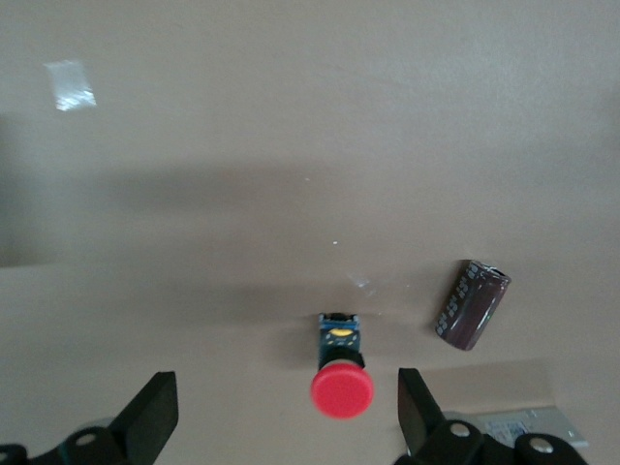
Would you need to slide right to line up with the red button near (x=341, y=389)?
Yes
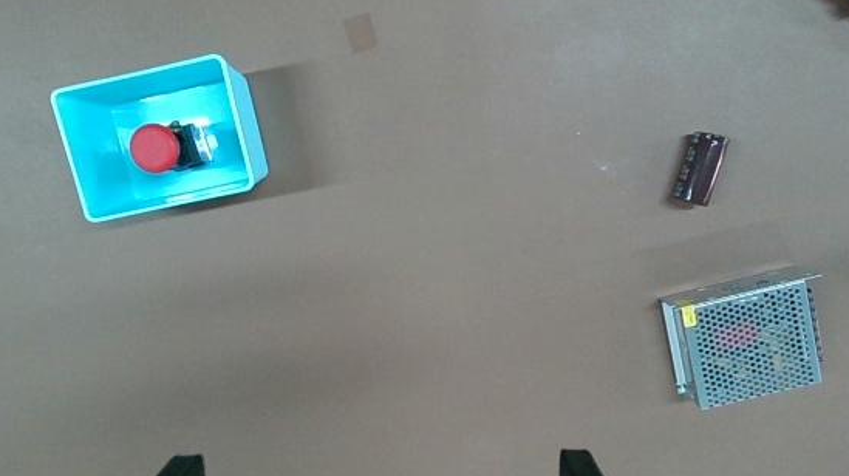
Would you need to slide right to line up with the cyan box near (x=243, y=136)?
No
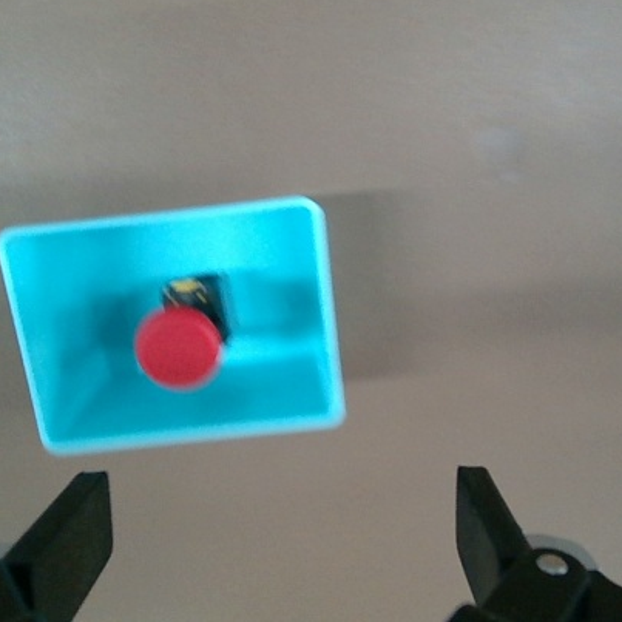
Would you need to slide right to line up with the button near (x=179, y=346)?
No
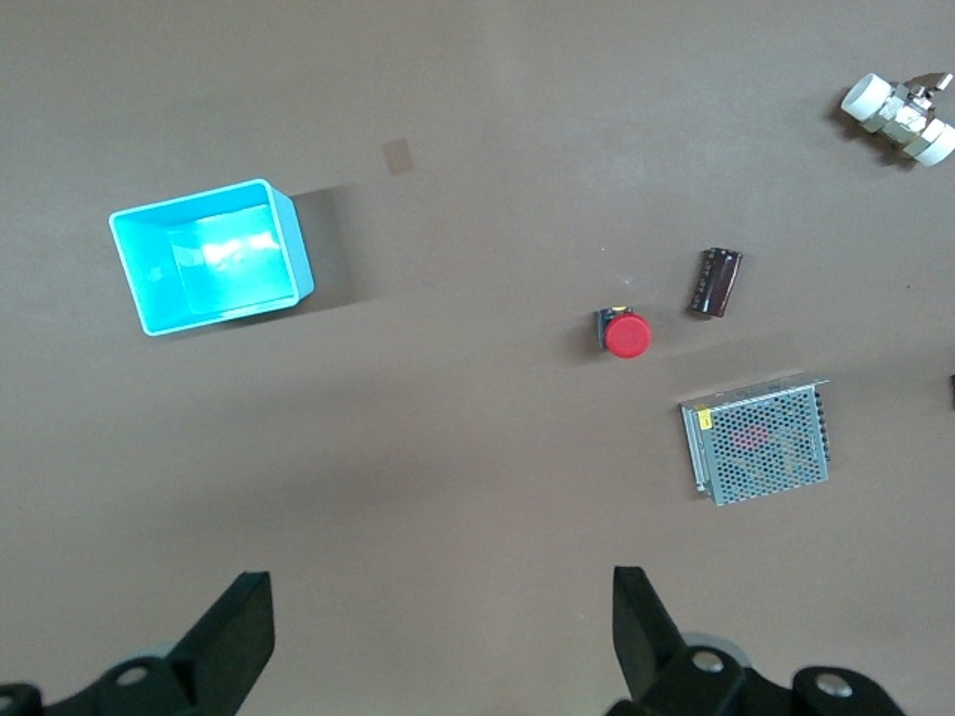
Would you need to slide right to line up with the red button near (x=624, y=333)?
Yes
